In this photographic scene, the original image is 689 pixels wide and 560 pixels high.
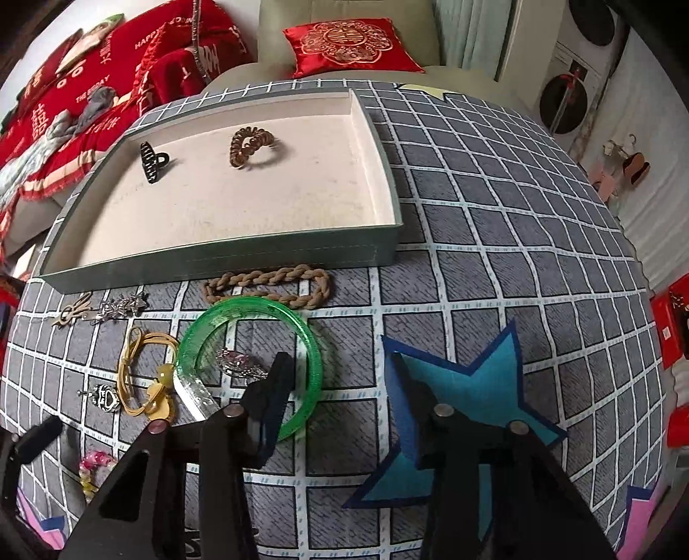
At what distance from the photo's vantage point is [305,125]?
0.234m

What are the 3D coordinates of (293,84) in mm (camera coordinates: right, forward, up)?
(-69, 314, 329)

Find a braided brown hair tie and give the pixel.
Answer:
(268, 279)

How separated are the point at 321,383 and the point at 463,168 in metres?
0.220

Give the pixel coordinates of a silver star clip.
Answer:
[121,306]

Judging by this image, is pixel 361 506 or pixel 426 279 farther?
pixel 426 279

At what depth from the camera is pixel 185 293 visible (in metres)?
0.147

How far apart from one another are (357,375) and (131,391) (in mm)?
134

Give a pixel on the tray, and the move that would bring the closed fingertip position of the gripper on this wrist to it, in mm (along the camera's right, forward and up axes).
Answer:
(224, 258), offset (-62, 4, 56)

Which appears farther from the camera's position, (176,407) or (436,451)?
(176,407)

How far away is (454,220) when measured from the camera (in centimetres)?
17.6

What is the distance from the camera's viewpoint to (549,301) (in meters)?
0.145

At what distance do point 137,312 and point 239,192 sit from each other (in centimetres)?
11.6

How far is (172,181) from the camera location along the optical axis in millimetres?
195

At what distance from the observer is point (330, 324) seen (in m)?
0.139

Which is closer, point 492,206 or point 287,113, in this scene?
point 492,206

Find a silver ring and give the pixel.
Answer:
(103, 394)

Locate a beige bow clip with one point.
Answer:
(71,312)

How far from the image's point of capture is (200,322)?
12.6 cm

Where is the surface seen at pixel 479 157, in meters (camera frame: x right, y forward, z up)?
(0.149, 0.221, 0.142)

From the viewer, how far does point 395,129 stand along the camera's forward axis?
0.236 metres

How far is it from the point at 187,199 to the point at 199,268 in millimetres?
85

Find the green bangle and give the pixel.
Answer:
(313, 345)
